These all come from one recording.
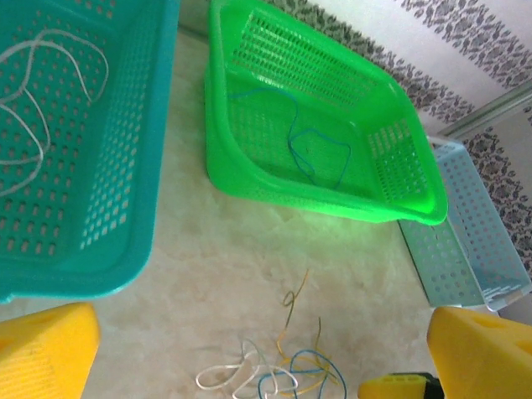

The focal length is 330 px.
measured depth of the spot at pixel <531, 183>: 69 centimetres
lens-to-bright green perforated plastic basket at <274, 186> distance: 29 centimetres
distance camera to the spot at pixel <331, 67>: 50 centimetres
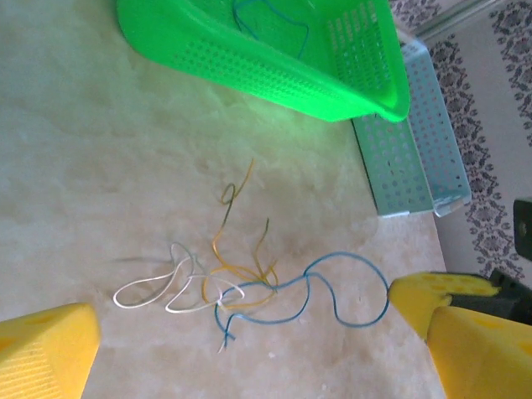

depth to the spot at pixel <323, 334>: 35 centimetres
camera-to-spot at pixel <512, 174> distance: 64 centimetres
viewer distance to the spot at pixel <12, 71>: 21 centimetres
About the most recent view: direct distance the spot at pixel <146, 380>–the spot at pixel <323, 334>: 20 centimetres
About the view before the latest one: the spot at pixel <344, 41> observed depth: 55 centimetres
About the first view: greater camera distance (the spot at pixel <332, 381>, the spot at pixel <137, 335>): the spot at pixel <332, 381>
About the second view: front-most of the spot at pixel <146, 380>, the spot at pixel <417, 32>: the spot at pixel <146, 380>
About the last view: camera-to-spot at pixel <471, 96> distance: 69 centimetres
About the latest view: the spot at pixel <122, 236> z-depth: 23 centimetres
